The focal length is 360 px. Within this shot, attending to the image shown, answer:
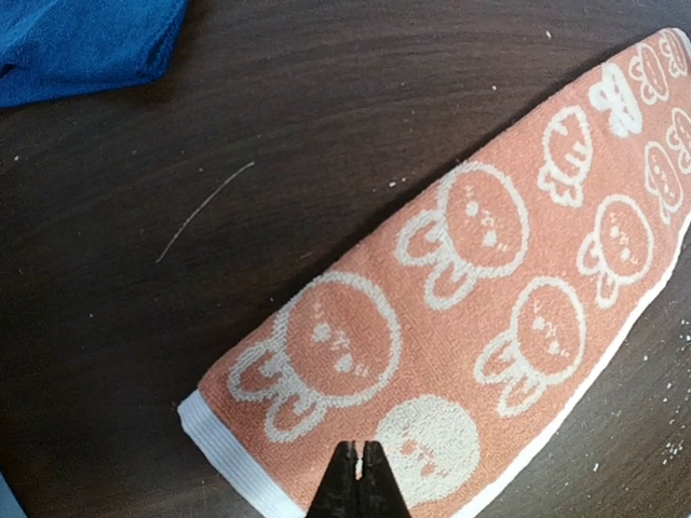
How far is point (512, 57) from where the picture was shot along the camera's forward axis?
169 millimetres

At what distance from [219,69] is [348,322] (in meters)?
0.12

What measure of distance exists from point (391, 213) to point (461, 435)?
9.8cm

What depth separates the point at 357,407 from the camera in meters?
0.13

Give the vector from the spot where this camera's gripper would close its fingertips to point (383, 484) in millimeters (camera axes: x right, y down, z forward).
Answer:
(5, -7, -24)

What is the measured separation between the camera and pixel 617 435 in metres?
0.16

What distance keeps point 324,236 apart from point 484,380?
0.09 m

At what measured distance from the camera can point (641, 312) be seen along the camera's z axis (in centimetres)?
17.1

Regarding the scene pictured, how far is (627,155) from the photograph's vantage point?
0.568 feet

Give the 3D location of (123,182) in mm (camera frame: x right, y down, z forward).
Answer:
(-96, -36, 127)

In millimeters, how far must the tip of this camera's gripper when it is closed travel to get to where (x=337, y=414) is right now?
37

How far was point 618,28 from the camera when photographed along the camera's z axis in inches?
7.84

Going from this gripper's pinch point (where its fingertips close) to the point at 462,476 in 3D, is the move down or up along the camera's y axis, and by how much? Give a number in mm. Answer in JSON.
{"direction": "down", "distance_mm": 37}

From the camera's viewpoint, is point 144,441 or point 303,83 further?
point 303,83

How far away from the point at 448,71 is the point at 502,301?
114mm

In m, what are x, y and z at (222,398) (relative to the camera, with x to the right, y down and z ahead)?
(-0.048, 0.047, 0.122)

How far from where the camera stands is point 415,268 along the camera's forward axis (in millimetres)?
141

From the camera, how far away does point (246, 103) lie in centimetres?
13.9

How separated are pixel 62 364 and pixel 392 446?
142 millimetres

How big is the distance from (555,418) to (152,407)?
0.589ft

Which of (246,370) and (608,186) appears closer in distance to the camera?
(246,370)

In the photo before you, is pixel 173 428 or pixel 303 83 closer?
pixel 173 428

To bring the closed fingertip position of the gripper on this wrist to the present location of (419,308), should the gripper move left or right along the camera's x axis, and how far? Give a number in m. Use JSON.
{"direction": "right", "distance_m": 0.024}

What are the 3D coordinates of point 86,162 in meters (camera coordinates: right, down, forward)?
(-0.117, -0.047, 0.124)

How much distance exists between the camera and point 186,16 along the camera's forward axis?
137mm
